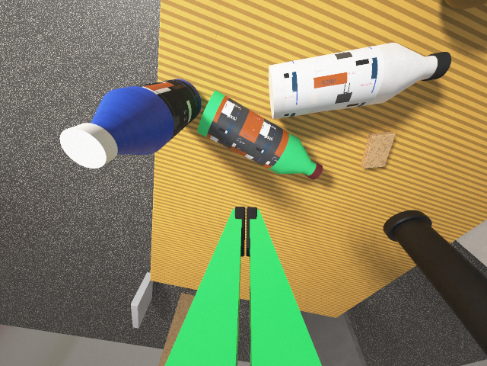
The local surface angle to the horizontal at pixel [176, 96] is 90 degrees.
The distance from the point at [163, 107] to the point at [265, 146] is 14 centimeters.
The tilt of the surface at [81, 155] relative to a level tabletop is 0 degrees.
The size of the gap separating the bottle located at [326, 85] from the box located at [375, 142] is 6 centimeters.
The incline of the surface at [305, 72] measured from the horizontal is 37 degrees.
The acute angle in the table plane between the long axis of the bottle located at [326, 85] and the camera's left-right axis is 9 degrees.
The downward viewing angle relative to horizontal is 57 degrees.
